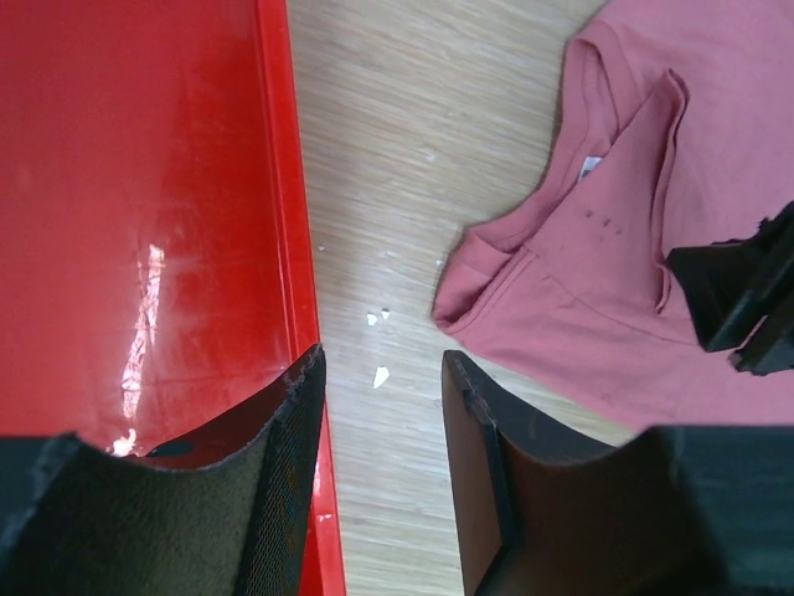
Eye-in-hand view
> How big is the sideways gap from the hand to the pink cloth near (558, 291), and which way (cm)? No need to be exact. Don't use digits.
Right by twelve centimetres
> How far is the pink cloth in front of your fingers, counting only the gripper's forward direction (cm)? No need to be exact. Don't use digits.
Fifteen centimetres
